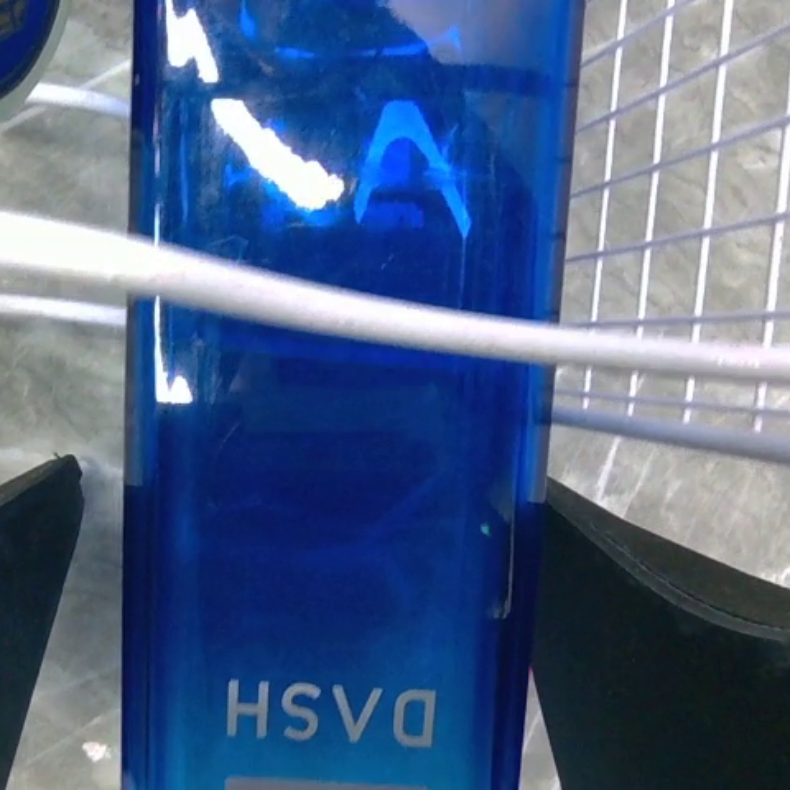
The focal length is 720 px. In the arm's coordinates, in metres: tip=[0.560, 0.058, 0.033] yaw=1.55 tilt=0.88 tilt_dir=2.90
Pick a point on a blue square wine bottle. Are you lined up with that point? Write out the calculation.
Blue square wine bottle: pixel (351, 124)
Spot straight below the gripper: (286, 481)
Gap right in the picture ≈ -0.003 m
Gap up in the picture ≈ 0.055 m
Picture right, in the arm's axes = (cos(yaw), sin(yaw)) = (cos(1.55), sin(1.55)) = (0.021, 1.000)
Picture up, in the arm's axes = (-sin(yaw), cos(yaw)) = (-1.000, 0.021)
Move = gap right × picture right + gap up × picture up = -0.003 × (0.021, 1.000) + 0.055 × (-1.000, 0.021) = (-0.055, -0.002) m
New position = tip + move = (0.560, 0.058) + (-0.055, -0.002) = (0.505, 0.056) m
Distance to move = √((-0.055)² + (-0.002)²) = 0.055 m
Lined up (within 0.02 m)? 0.055 ≥ 0.02, so no
